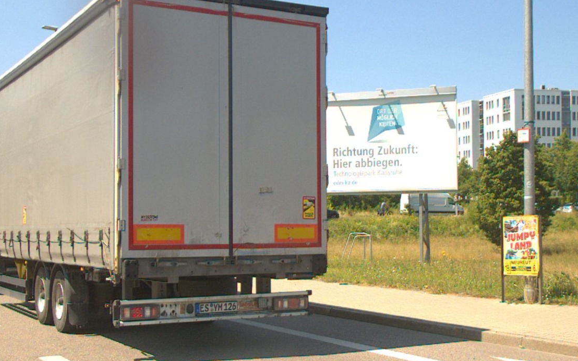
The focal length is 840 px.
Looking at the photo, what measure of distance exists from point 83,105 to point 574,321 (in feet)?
21.4

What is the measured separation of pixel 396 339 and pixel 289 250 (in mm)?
2080

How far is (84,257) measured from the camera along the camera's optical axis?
964 centimetres

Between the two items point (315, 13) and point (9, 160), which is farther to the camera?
point (9, 160)

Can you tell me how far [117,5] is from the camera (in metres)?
8.57

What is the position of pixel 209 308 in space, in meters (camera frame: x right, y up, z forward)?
(-0.84, -1.30, 8.89)

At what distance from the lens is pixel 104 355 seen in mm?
9162

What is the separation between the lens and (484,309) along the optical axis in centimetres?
1218

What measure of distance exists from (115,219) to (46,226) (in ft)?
9.98

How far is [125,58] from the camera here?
27.4ft

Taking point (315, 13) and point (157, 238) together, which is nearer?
point (157, 238)

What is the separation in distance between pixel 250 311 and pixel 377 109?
26.7 metres

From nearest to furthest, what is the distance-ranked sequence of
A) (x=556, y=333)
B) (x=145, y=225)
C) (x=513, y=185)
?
(x=145, y=225) → (x=556, y=333) → (x=513, y=185)

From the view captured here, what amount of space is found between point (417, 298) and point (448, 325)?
2.98 meters

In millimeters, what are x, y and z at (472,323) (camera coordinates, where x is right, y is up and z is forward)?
(2371, -1759, 10853)

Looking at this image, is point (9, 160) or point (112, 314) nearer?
point (112, 314)

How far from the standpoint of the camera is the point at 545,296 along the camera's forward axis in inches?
492

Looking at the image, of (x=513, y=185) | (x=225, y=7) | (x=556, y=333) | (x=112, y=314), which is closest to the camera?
(x=225, y=7)

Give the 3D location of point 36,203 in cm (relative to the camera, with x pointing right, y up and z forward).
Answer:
(-351, -31, 1165)

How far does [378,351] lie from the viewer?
931 centimetres

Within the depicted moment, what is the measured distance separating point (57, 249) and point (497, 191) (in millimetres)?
54203

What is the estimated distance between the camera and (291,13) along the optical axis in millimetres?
9244

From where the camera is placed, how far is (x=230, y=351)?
9378 millimetres
